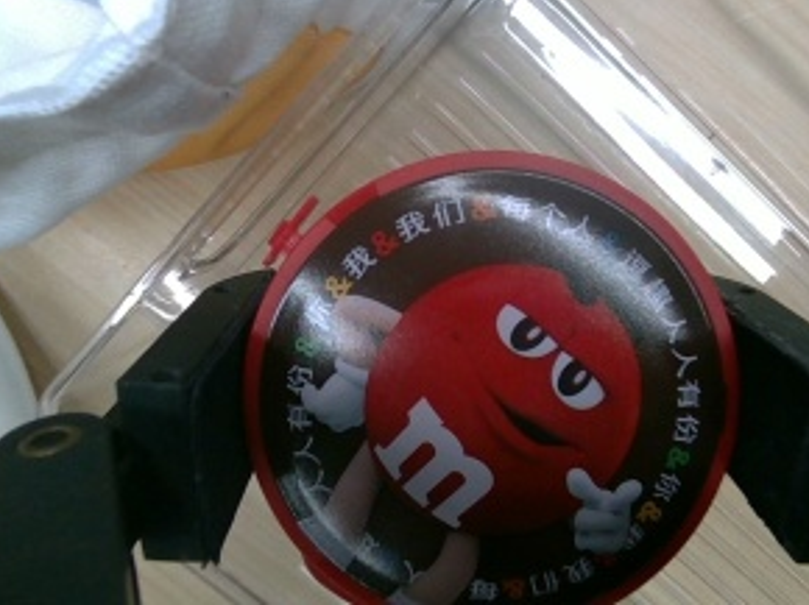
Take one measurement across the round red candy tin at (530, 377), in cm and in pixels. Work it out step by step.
Real size: about 5.7 cm
Edge pixels: (246, 377), (735, 377)
Size in pixels = 735 - 246 = 489 px
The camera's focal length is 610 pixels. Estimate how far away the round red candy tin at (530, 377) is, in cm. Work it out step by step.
Depth = focal length * real size / size in pixels = 610 * 5.7 / 489 = 7.1 cm
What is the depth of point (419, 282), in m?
0.07
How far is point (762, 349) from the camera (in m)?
0.07
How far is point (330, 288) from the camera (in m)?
0.07
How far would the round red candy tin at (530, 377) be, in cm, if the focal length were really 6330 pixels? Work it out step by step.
Depth = focal length * real size / size in pixels = 6330 * 5.7 / 489 = 73.8 cm
